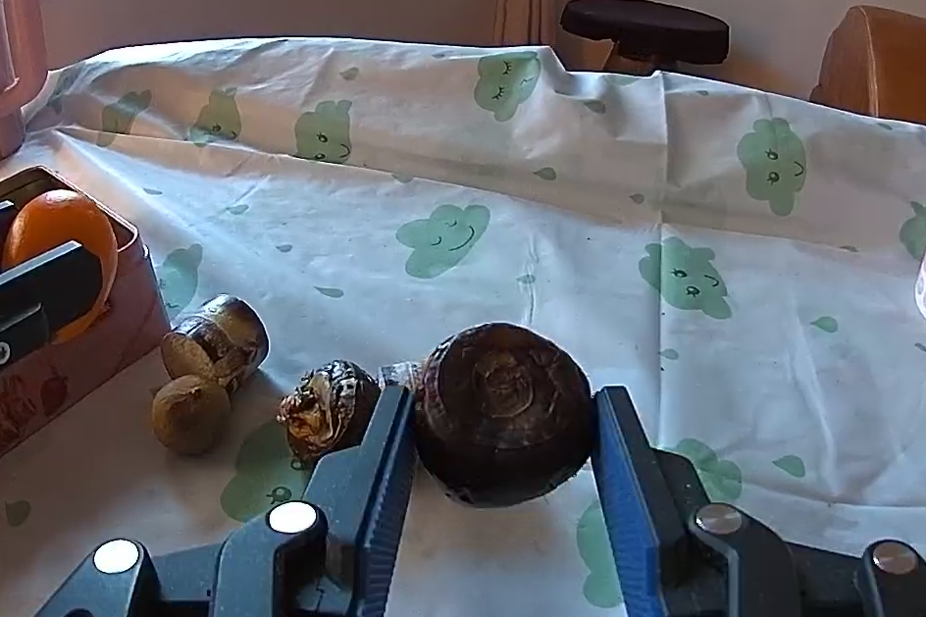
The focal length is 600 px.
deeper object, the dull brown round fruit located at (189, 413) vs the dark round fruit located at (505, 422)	dull brown round fruit
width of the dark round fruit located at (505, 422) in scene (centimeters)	3
